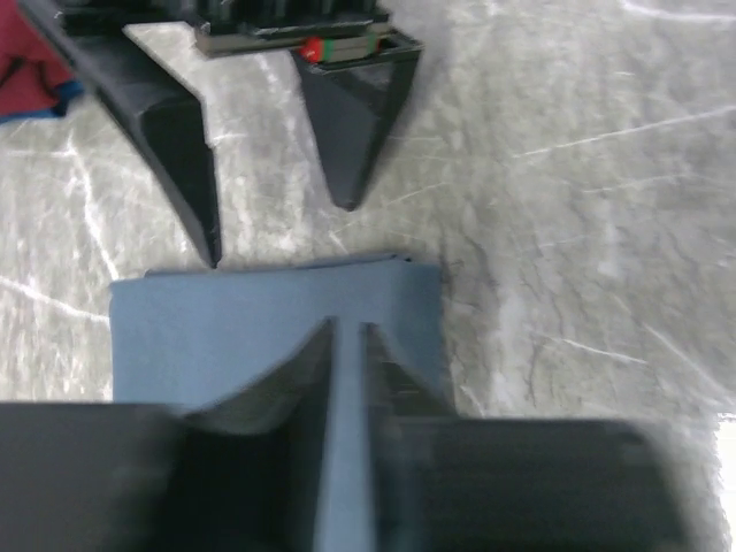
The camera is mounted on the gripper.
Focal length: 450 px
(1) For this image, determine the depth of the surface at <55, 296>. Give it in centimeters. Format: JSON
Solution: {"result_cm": 35.4}
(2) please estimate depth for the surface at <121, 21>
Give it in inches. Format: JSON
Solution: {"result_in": 6.0}
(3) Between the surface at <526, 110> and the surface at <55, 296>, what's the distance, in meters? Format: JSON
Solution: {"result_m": 0.364}
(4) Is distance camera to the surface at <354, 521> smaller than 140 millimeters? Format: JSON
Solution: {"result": false}
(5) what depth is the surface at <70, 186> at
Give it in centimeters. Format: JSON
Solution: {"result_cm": 35.5}
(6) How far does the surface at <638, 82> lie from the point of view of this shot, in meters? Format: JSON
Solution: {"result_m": 0.187}
